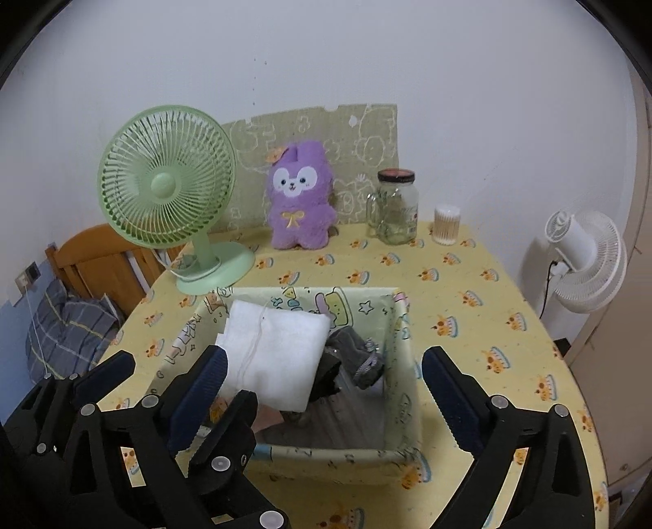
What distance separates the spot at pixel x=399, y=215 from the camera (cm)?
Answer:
Around 44.5 cm.
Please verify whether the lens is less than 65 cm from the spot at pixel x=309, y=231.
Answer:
Yes.
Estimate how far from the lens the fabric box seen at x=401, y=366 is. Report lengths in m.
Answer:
Its depth is about 0.161 m.
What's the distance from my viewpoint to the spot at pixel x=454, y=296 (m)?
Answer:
0.338 m.
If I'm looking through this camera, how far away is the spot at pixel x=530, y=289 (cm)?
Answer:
Its depth is about 65.8 cm.
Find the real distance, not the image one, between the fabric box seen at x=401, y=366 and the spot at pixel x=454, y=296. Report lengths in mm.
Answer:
The distance is about 229 mm.
